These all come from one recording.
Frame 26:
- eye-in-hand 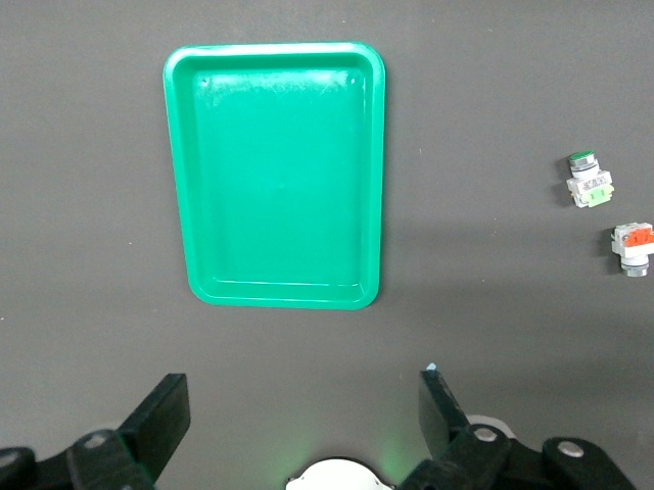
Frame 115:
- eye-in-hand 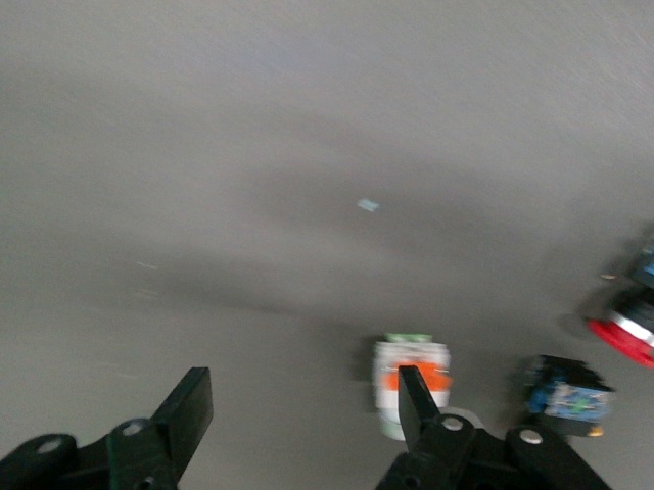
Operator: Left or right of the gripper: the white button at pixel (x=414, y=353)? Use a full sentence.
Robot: Compared with the jaws, the white button at pixel (x=414, y=353) is off to the right.
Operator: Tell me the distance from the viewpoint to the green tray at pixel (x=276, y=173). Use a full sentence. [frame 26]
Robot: The distance from the camera to the green tray at pixel (x=276, y=173) comes out to 52.0 centimetres.
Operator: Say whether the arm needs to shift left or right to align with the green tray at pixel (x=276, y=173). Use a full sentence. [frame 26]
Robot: Relative to my fingers, the green tray at pixel (x=276, y=173) is on my left.
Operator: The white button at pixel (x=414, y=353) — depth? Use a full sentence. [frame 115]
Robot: The white button at pixel (x=414, y=353) has a depth from the camera of 22.8 centimetres.
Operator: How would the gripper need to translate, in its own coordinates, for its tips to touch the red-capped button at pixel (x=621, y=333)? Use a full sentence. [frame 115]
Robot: Reaching the red-capped button at pixel (x=621, y=333) means the fingers travel 18.0 centimetres right, 0.7 centimetres up and 6.6 centimetres forward.
